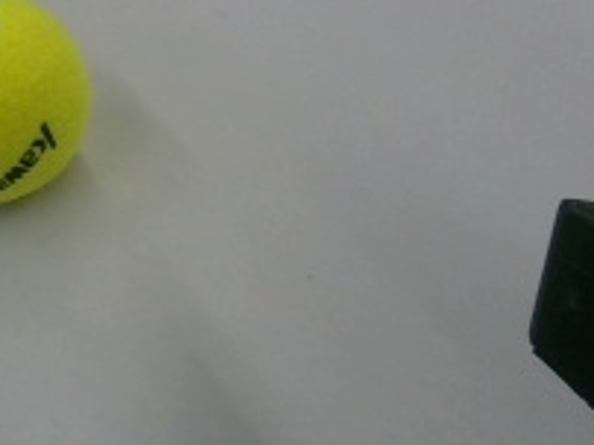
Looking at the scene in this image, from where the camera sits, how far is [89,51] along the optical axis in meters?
0.259

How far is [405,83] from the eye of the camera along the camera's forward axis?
0.877 ft

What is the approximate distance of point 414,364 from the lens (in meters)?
0.190

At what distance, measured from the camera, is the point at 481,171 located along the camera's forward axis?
242 millimetres

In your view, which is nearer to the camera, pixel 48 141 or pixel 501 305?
pixel 48 141

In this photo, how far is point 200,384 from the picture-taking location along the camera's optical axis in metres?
0.176

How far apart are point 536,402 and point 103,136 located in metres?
0.164

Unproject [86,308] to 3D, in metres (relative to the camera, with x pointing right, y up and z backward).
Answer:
(-0.064, -0.026, -0.186)

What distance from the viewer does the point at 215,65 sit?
261mm

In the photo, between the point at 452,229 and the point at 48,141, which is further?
the point at 452,229

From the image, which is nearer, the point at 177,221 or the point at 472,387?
the point at 472,387

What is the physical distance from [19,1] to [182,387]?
4.77 inches

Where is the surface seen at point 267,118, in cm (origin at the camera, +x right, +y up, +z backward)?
(-1.2, 4.0, -24.6)

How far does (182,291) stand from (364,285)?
0.056m

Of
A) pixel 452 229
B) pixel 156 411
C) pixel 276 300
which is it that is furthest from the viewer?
pixel 452 229

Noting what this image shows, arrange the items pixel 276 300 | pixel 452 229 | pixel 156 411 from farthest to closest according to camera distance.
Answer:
pixel 452 229 > pixel 276 300 > pixel 156 411

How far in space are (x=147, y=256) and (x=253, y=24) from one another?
12.9cm

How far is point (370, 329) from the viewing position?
0.640ft

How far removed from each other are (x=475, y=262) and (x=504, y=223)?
21mm

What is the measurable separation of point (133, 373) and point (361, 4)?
201 millimetres

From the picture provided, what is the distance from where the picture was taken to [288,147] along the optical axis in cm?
23.7

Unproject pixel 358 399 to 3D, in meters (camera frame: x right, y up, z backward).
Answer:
(0.016, -0.049, -0.180)

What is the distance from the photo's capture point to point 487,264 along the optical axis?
0.216 metres
